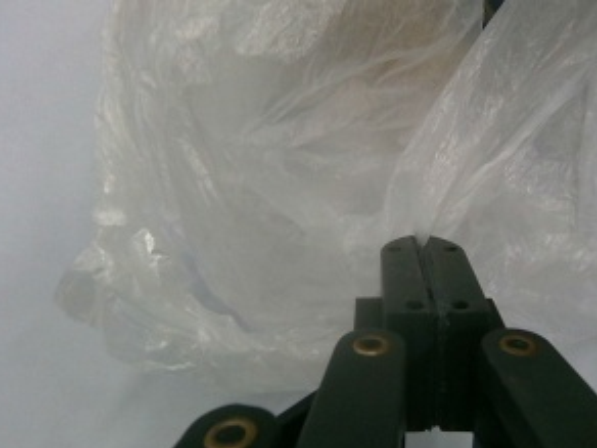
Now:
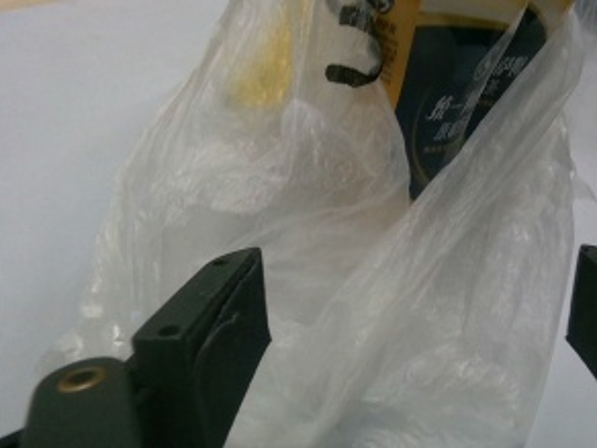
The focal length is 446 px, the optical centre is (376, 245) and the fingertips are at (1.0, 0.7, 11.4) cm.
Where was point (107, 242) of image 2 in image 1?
[110, 125]
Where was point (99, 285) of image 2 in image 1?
[112, 183]
